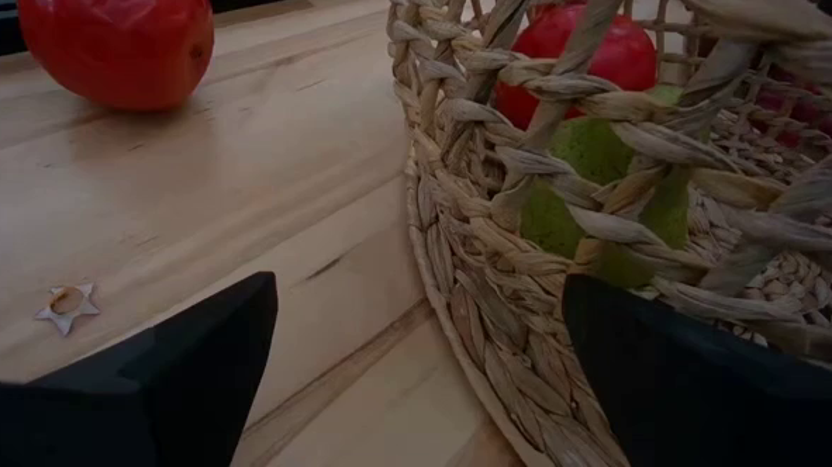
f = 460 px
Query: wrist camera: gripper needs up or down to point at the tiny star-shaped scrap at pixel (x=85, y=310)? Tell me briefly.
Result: Down in the wrist-cam view.
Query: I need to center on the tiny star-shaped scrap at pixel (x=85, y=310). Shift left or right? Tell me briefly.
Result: Easy: left.
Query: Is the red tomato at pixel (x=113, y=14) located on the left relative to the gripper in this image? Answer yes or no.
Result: yes
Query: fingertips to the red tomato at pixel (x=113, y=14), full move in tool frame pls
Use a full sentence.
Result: Go 5.2 in to the left, 2.8 in up and 4.8 in forward.
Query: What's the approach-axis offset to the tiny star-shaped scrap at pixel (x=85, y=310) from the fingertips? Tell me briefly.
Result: Roughly 2.3 in.
